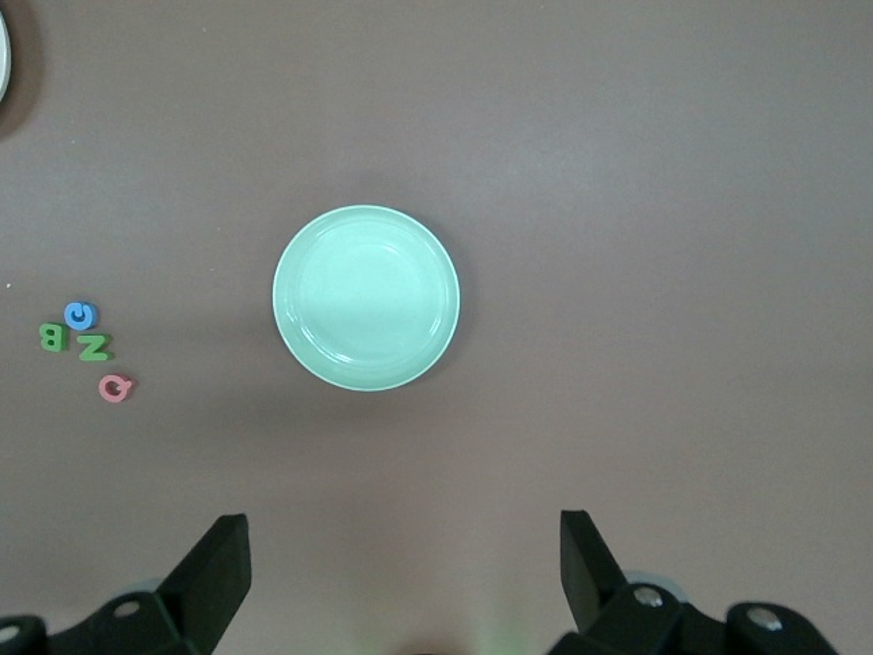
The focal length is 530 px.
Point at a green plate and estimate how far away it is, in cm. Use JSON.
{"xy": [364, 296], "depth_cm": 57.9}
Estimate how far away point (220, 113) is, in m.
0.551
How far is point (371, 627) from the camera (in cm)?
65.5
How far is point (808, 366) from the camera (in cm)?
58.9
